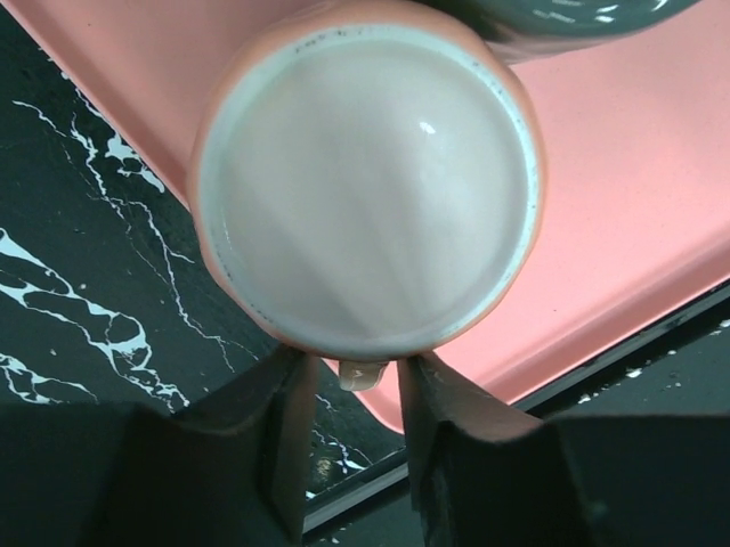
Find how much deeper the point at [616, 354] is than the point at [485, 176] in this image.
[a] 11.2 in [b] 1.2 in [c] 2.5 in [d] 5.3 in
Answer:
d
How long would a straight line from the point at [616, 354] to the point at [324, 264] be?
[a] 7.6 in [b] 14.7 in
Answer:
a
The point at [315, 60] is how far from the point at [333, 511]?
[a] 4.6 in [b] 9.7 in
Answer:
b
Please give distance of the point at [485, 176] from the point at [606, 439].
[a] 5.0 in [b] 9.8 in [c] 2.6 in [d] 19.0 in
Answer:
c
Is the separation between the point at [606, 439] and the camera under 3.4 in?
[a] No [b] Yes
Answer:
b
Looking at this photo, is the point at [324, 264] or the point at [333, 511] farther from where the picture was taken?
[a] the point at [333, 511] [b] the point at [324, 264]
Answer:
a
Find the distance between the point at [315, 60] and the camera.
[a] 1.7 in [b] 3.2 in [c] 6.1 in [d] 0.9 in
Answer:
b
